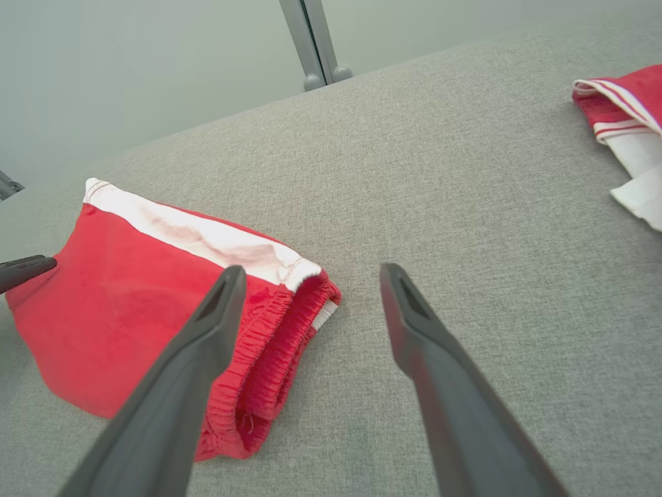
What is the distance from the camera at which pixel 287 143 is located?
0.35 metres

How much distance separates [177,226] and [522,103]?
30.7 centimetres

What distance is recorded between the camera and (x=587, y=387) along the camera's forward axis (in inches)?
6.69

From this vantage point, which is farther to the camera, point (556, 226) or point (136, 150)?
point (136, 150)

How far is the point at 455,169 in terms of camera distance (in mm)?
264

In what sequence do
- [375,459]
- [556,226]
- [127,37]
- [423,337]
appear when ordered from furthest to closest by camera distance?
1. [127,37]
2. [556,226]
3. [375,459]
4. [423,337]

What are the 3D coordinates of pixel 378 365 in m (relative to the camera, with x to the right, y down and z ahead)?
(0.027, 0.067, 0.197)

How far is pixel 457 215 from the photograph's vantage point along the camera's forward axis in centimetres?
23.9

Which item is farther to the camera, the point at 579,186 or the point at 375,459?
the point at 579,186

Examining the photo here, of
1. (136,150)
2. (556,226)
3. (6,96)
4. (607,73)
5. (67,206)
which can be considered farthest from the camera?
(6,96)

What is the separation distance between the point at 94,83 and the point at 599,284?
977 mm

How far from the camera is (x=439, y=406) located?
2.70 inches

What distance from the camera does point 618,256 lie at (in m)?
0.20

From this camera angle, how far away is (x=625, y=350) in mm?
174

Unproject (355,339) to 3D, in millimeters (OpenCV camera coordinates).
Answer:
(14, 55, 208)

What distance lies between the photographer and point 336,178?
292 mm

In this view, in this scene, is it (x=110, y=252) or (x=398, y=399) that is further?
(x=110, y=252)

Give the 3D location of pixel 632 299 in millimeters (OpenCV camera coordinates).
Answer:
(156, 26, 184)

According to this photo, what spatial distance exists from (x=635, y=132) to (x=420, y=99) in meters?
0.17

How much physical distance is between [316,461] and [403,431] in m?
0.05

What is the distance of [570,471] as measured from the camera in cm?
15.7

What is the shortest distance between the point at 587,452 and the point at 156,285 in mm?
272
